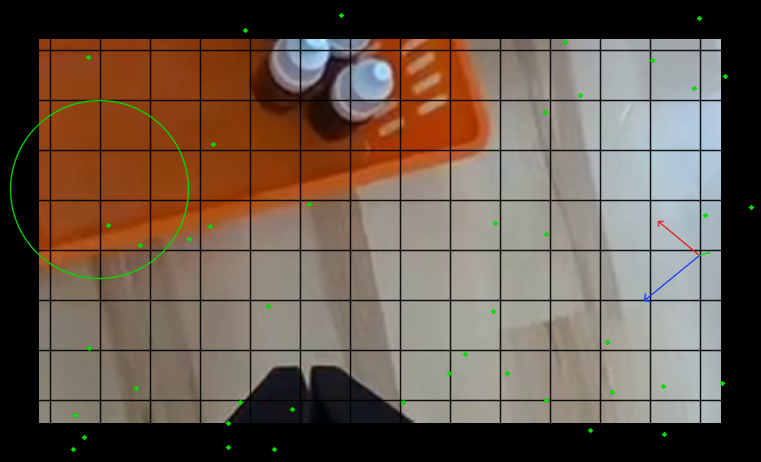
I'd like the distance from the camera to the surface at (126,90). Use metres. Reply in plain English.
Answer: The camera is separated from the surface at (126,90) by 0.263 m.
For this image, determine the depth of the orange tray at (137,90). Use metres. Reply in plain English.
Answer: From where the picture was taken, the orange tray at (137,90) is about 0.265 m away.
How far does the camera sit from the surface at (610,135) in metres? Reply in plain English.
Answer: Measured from the camera, the surface at (610,135) is 0.337 m away.
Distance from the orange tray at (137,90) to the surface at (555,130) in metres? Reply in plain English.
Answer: The surface at (555,130) and the orange tray at (137,90) are 0.165 m apart.
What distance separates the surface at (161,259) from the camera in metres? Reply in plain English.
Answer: The z-distance from the camera to the surface at (161,259) is 0.262 m.
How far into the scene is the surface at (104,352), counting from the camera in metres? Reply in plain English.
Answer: In camera coordinates, the surface at (104,352) has a depth of 0.251 m.
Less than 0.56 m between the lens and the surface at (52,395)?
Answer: Yes.
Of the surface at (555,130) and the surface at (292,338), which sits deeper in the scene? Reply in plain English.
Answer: In this photo, of the surface at (555,130) and the surface at (292,338), the more distant one is the surface at (555,130).
